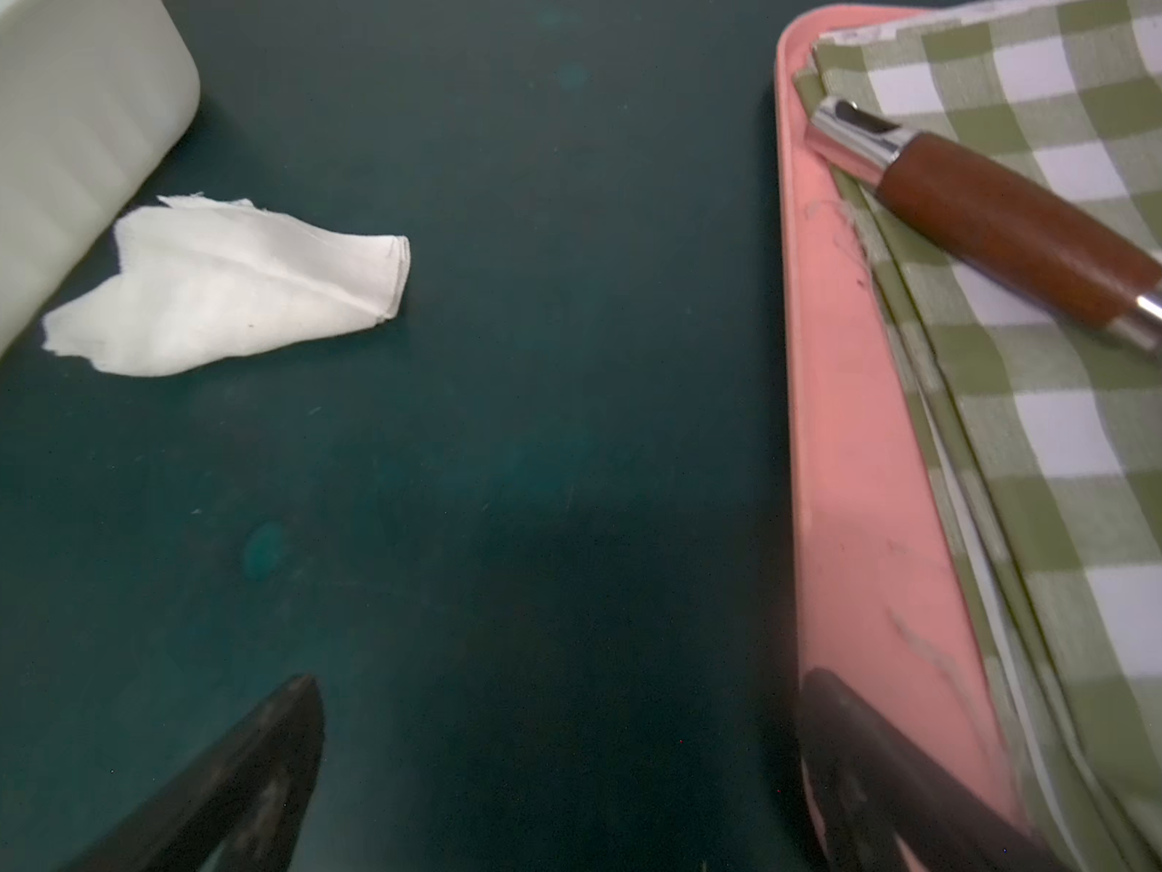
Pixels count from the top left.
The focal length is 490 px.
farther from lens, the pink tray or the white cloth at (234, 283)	The white cloth.
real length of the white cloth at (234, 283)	107mm.
